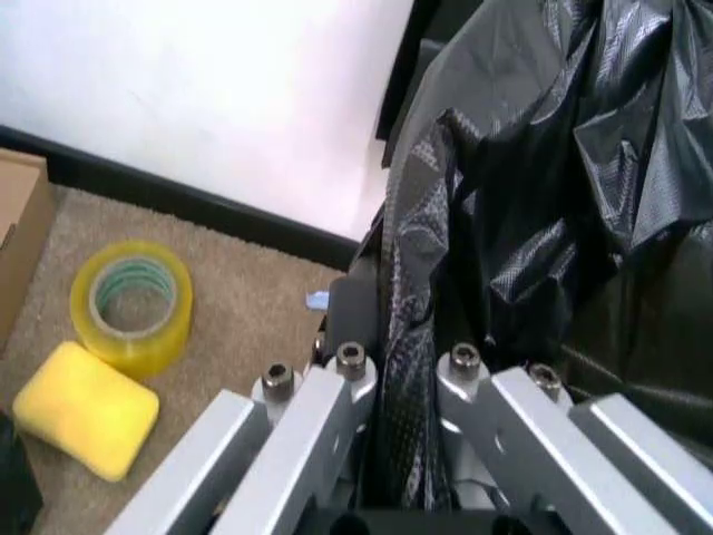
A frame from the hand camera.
- For this image, is the garbage bag at (557,167) less than 93 mm away from the camera? Answer yes or no.
- no
- Which object has the greater depth, the yellow sponge at (80,410) or the tape roll at (132,303)?
- the tape roll
- Estimate the camera's range to the surface at (173,41).
- 371 mm
- What's the depth of the surface at (447,402) in this frame?
- 90 mm
- Less than 190 mm between the lens and the surface at (333,439)? Answer yes or no.
- yes
- which is deeper the surface at (69,478) or the surface at (392,288)
- the surface at (69,478)
- Can you tell how far the surface at (432,159) is from the camera?
- 108 mm
